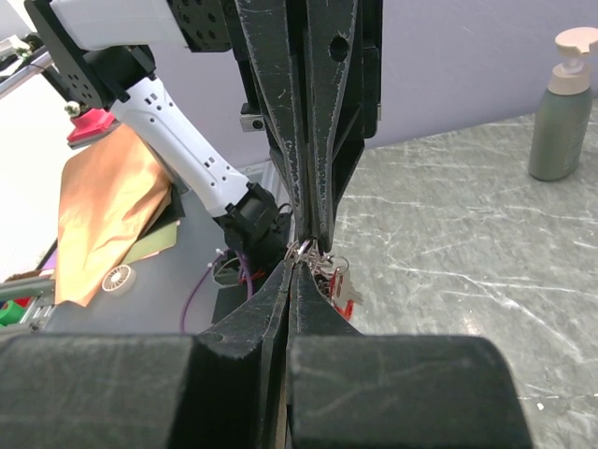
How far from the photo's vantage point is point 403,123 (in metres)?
0.756

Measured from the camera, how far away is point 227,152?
846 millimetres

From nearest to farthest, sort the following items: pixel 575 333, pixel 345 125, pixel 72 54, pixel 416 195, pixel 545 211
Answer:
pixel 345 125 → pixel 72 54 → pixel 575 333 → pixel 545 211 → pixel 416 195

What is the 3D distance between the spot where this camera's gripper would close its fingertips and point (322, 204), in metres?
0.029

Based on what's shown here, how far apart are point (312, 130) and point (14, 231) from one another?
2.456 m

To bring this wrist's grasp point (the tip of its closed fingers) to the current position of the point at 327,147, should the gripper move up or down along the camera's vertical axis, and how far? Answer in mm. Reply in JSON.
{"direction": "up", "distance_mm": 49}

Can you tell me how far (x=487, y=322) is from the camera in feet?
1.484

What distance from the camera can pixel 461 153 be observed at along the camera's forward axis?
0.676m

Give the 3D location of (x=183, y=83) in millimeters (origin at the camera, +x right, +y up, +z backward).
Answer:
(-242, 274, -723)

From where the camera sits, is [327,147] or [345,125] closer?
[327,147]

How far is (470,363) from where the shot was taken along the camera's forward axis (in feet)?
0.105

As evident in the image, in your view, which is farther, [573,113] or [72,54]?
[573,113]

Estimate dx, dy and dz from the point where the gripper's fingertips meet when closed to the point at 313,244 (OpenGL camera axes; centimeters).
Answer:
(0.8, 0.9, -0.3)

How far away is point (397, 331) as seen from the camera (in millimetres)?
481

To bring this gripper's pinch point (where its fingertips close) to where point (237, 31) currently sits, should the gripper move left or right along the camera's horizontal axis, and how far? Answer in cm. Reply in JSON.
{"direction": "left", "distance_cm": 2.7}

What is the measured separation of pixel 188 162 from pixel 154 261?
0.328 meters

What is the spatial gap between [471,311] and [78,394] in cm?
50.4

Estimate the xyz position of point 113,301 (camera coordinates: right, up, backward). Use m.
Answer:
(-0.363, -0.149, -0.689)

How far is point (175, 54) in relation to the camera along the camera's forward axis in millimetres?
682

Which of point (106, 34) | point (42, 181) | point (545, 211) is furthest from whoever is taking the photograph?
point (42, 181)

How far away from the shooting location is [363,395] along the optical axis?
0.031m

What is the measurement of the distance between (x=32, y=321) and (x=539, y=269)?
0.898m

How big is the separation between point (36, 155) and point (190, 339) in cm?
248.0

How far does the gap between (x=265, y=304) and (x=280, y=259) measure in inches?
20.77

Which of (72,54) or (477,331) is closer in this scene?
(72,54)

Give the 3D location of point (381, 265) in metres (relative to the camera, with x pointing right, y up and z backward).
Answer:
(0.115, -0.065, -0.560)

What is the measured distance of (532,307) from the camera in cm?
44.7
